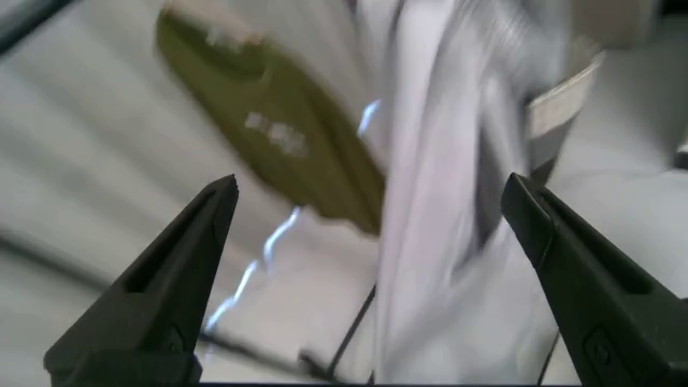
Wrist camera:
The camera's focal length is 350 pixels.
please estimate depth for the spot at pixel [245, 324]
Around 4.6 feet

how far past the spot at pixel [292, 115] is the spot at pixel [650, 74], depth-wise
Around 2.2 feet

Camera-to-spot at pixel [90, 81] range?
Around 3.0 feet

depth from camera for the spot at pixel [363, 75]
Around 5.5 feet

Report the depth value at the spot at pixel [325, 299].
Around 4.3 feet

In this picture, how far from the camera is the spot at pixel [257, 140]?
Around 2.2 feet

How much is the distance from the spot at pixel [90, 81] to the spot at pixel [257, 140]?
Around 2.0 feet

